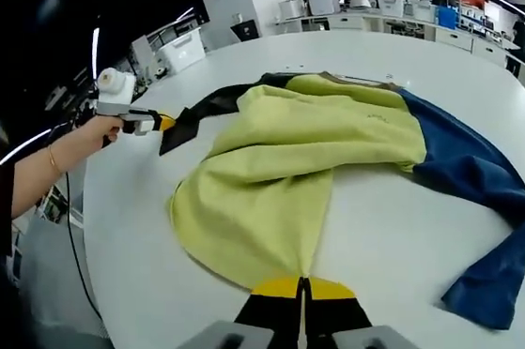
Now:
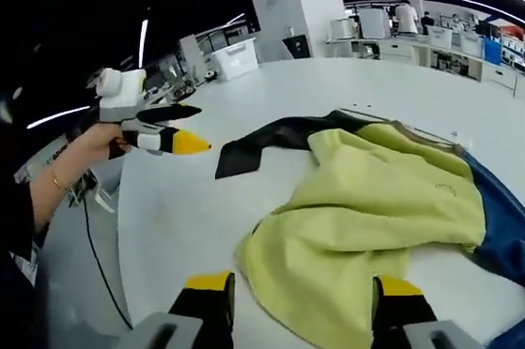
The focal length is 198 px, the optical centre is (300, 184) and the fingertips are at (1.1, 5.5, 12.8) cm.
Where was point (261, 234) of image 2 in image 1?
[188, 186]
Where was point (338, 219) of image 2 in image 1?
[251, 154]
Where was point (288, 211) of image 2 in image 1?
[208, 159]
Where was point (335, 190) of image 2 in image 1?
[250, 131]
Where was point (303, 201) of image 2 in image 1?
[221, 147]
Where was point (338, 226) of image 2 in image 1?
[251, 160]
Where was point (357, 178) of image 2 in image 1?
[274, 119]
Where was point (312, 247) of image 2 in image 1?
[225, 182]
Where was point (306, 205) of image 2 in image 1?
[224, 151]
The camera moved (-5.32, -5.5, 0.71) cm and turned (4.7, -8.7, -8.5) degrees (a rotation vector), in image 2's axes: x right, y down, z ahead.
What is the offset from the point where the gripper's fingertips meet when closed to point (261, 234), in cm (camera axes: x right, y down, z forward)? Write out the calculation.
Match in image 1: (188, 186)
Lens distortion: too large to triangulate
Depth by eye ~ 21.9 cm
Right of the camera ~ -4.5 cm
Down from the camera ~ 5.7 cm
From the fingertips = (right, down, depth) - fingertips = (-4.5, 5.7, 21.9) - (1.1, 5.5, 12.8) = (-5.6, 0.2, 9.1) cm
If I closed now, would that point be between the fingertips? no
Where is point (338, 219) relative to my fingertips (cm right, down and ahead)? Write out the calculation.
Match in image 1: (251, 154)
Lens distortion: small
Corrected for the turn = (251, 154) rotated by (-4.7, 8.7, 8.5) degrees = (286, 166)
Parallax in y = 166 - 219 = -53 px
Pixels from centre = 166 - 184 = -18 px
Depth = (focal length * move down - pixels from centre * move ahead) / parallax = (198 * (-5.5) - (-18) * 0.71) / (-53) = (-1089 - (-12.78)) / (-53) = -1076.22 / (-53) = 20.3 cm
Right of the camera = (x - centre x) * depth / focal length = (338 - 300) * 20.3 / 198 = 3.9 cm
Down from the camera = (y - centre y) * depth / focal length = (219 - 184) * 20.3 / 198 = 3.6 cm
From the fingertips = (right, down, depth) - fingertips = (3.9, 3.6, 20.3) - (1.1, 5.5, 12.8) = (2.8, -1.9, 7.5) cm
If I closed now, would that point be between the fingertips? no
